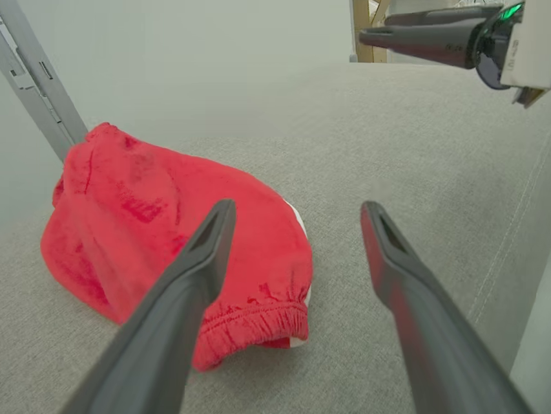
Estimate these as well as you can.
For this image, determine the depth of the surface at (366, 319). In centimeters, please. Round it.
21 cm

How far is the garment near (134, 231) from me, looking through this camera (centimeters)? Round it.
24 cm

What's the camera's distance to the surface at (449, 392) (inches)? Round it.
2 in

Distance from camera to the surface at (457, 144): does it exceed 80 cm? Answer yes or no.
no

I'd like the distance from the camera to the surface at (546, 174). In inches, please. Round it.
12 in

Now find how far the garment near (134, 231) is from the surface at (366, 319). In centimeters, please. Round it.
18 cm

